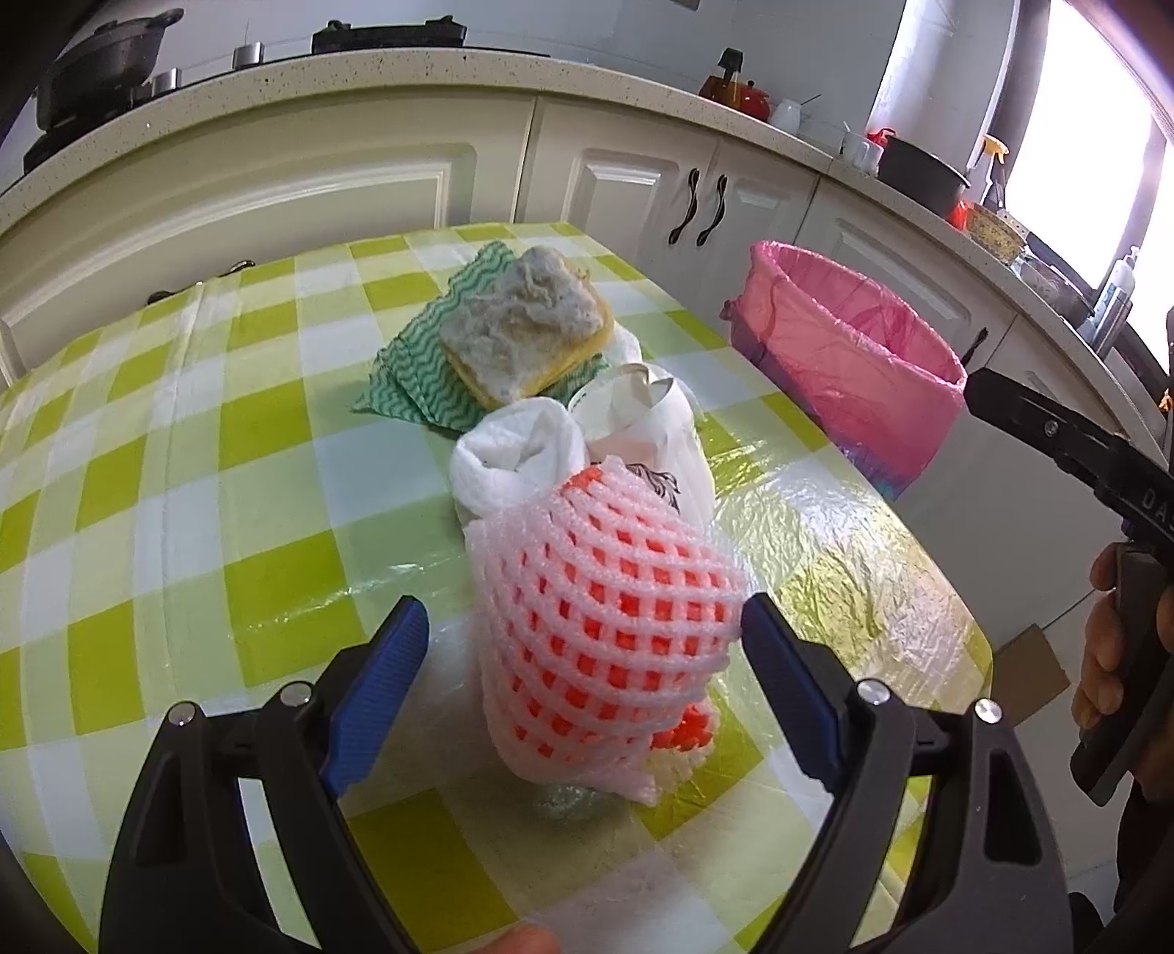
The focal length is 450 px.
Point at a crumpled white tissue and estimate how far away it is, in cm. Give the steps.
Location: (514, 456)
Endpoints: (451, 488), (575, 422)
Size in pixels = √((575 - 451)² + (488 - 422)²) = 140 px
True size ≈ 5.1 cm
Depth = focal length × true size / size in pixels = 450 × 5.1 / 140 = 16.4 cm
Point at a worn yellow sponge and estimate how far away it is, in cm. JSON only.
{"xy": [525, 335], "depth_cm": 16.8}
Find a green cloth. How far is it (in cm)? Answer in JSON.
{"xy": [419, 375], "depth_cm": 21.5}
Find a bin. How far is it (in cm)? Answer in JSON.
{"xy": [852, 360], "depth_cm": 27.6}
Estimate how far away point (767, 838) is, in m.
0.127
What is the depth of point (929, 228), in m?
0.492
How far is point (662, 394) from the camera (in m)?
0.174
